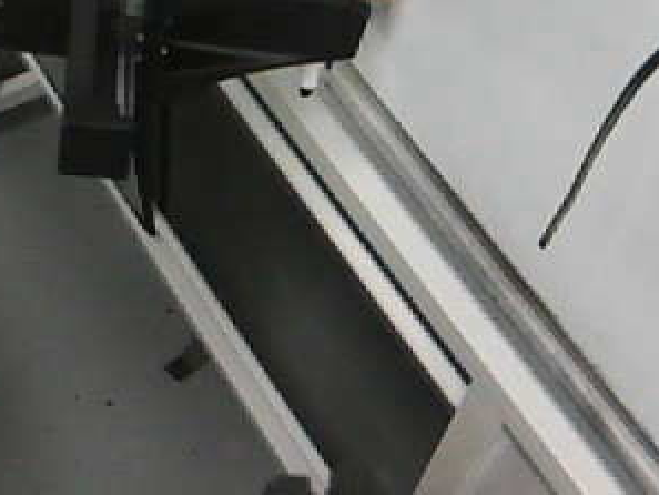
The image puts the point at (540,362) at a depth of thirty-nine centimetres.
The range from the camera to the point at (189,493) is one hundred fifteen centimetres.
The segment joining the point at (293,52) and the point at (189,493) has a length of eighty-eight centimetres.
